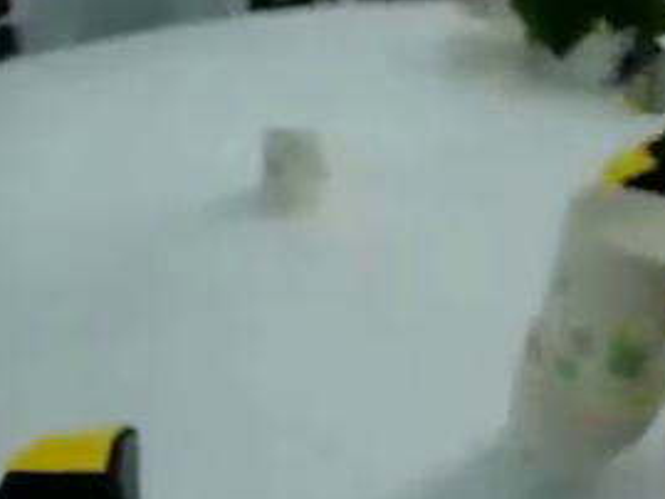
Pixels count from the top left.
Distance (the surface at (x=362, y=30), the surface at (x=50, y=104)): 623 mm
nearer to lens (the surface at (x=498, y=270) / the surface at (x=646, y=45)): the surface at (x=498, y=270)
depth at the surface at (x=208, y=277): 408 mm
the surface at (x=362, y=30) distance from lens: 1003 mm
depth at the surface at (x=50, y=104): 695 mm
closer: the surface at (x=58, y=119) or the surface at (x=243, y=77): the surface at (x=58, y=119)
